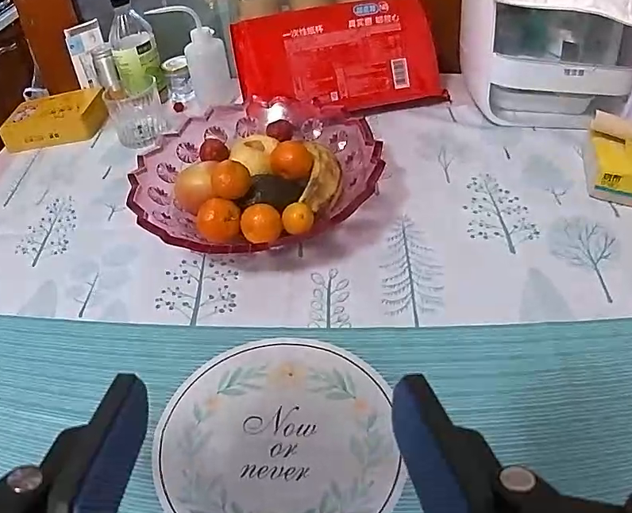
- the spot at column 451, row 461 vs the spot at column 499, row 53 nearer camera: the spot at column 451, row 461
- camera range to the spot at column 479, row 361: 40.2 cm
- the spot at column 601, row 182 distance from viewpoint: 51.4 cm
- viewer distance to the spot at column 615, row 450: 32.8 cm
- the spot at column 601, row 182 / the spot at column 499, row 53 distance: 20.6 cm
